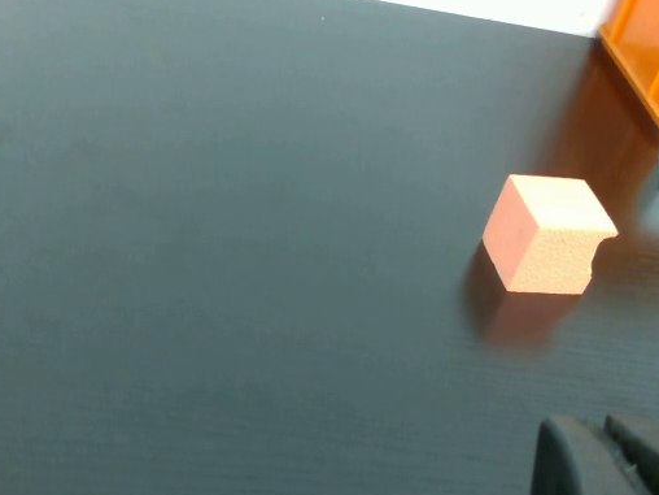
From the camera, how far is the spot at pixel [314, 194]? Measure in centimeters.
36.9
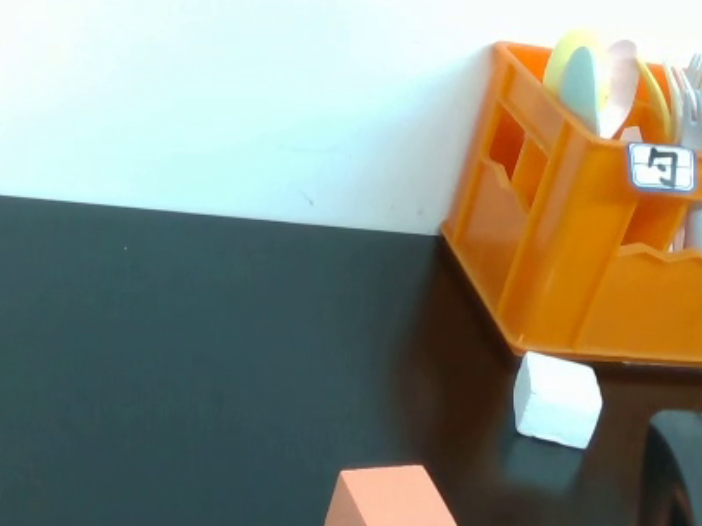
From the camera, how far is the spot at pixel [683, 281]? Measure in centimeters.
57.9
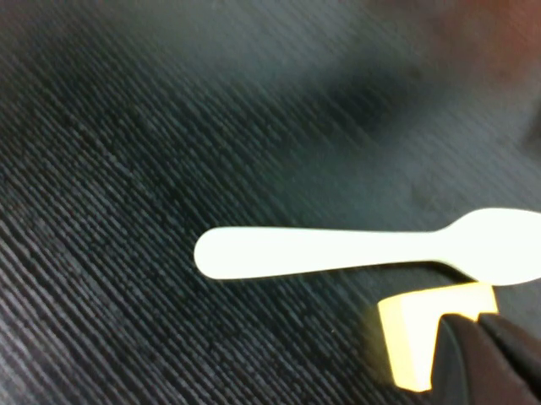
From the camera, how far is the spot at pixel [202, 379]? Measure in centimeters.
22.0
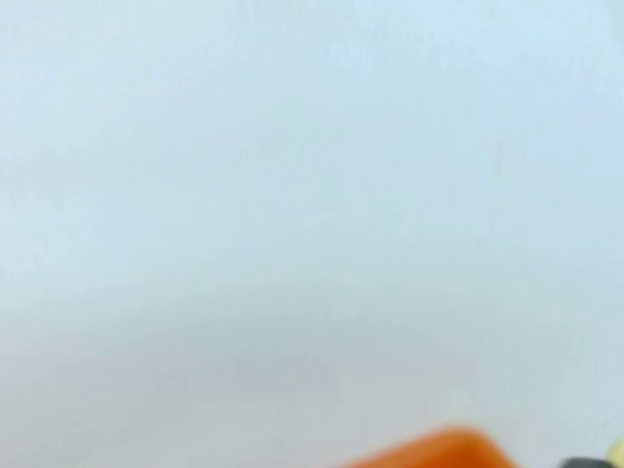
From the camera, how far is the spot at pixel [440, 316]? Measure in centimeters.
25.4
